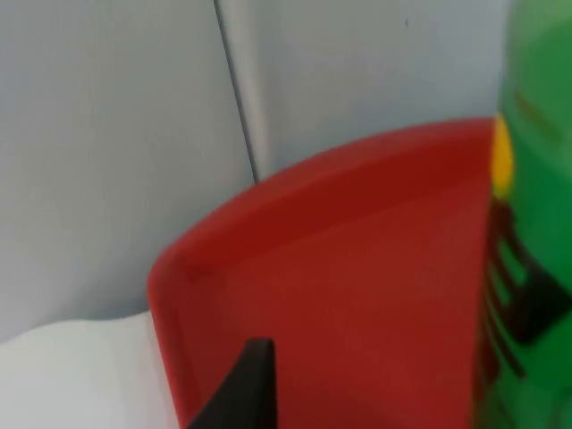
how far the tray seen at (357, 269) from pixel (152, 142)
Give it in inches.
4.5 inches.

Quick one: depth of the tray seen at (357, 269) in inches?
10.3 inches.

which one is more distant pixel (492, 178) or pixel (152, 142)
Pixel (492, 178).

